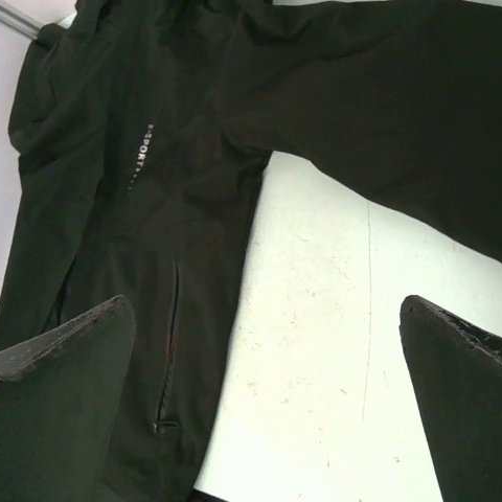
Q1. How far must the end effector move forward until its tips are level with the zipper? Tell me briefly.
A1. Still 7.8 centimeters.

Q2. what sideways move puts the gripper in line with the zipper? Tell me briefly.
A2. Probably 10.8 centimeters to the left.

